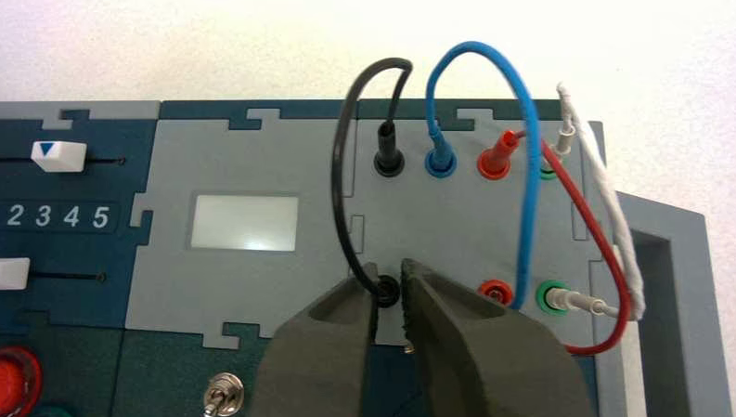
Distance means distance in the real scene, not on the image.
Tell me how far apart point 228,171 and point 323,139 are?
4.7cm

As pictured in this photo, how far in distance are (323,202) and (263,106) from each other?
5.7cm

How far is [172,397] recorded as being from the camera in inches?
6.52

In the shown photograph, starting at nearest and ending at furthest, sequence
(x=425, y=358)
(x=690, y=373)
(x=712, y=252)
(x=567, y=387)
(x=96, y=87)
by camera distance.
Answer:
(x=567, y=387) < (x=425, y=358) < (x=690, y=373) < (x=712, y=252) < (x=96, y=87)

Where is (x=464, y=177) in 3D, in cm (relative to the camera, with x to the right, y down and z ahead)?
(4.2, -1.3, 17.2)

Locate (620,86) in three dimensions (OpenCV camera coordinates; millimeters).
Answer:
(171, -82, 264)

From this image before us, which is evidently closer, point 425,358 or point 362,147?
point 425,358

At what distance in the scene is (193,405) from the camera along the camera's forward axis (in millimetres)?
164

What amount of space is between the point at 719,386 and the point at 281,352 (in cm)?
17.0

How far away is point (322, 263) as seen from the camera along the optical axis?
6.73 inches

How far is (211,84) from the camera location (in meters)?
0.29

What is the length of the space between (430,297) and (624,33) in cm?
27.6

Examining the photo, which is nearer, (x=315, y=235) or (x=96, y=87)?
(x=315, y=235)

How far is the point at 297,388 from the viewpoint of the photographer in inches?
2.74

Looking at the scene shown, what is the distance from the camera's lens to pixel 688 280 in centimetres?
15.6

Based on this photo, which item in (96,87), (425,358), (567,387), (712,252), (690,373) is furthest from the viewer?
(96,87)

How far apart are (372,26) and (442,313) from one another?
0.25 m

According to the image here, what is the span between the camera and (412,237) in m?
0.17

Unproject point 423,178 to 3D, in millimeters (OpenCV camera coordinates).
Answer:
(24, -13, 173)

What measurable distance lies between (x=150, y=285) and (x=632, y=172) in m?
0.28

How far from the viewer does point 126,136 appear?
0.19 meters

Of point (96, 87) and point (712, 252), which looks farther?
point (96, 87)

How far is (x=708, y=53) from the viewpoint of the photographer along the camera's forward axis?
0.26 metres
